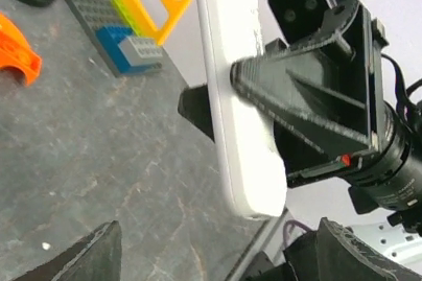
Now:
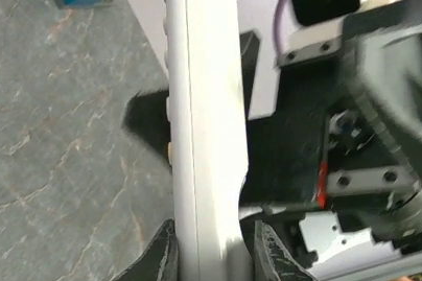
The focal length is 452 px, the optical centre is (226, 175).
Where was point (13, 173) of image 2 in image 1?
[85, 211]
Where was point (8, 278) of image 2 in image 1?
out of view
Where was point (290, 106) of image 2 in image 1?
hidden
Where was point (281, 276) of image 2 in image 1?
on the gripper
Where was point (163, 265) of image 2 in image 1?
on the gripper
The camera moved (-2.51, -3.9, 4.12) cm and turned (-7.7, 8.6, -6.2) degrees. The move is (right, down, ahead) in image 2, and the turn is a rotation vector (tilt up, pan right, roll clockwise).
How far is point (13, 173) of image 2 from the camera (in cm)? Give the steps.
Same point in image 1: (85, 211)
Lens distortion: small
With the camera's turn undone = (85, 211) rotated by (7.7, -8.6, 6.2) degrees = (6, 130)
Disparity in y = 130 - 173 = -43 px
Pixels from centre = 130 - 175 = -45 px
Depth = (focal length * move down - pixels from centre * move ahead) / disparity = (452 * (-3.9) - (-45) * 4.12) / (-43) = (-1762.8 - (-185.4)) / (-43) = -1577.4 / (-43) = 36.7 cm
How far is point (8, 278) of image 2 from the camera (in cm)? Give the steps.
Same point in image 1: out of view, so can't triangulate
Depth by eye: about 32.4 cm
